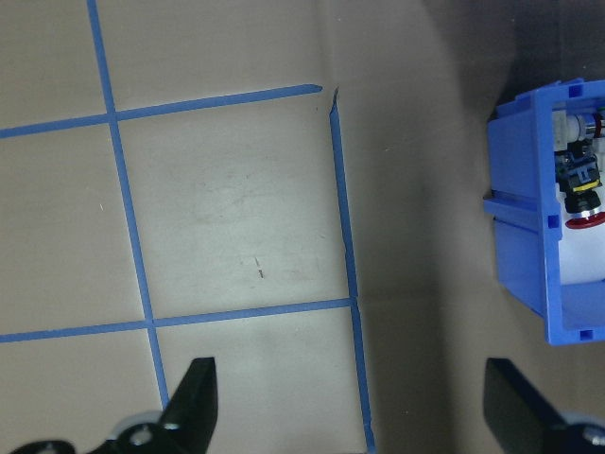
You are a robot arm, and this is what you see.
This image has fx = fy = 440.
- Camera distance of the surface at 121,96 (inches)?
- Somewhere near 19 inches.
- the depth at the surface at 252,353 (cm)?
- About 51 centimetres from the camera.
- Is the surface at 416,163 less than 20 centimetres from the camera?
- No
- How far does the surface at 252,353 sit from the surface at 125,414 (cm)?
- Estimated: 18 centimetres.
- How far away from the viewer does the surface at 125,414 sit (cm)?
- About 53 centimetres from the camera.
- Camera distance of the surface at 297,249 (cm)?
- Maybe 49 centimetres.
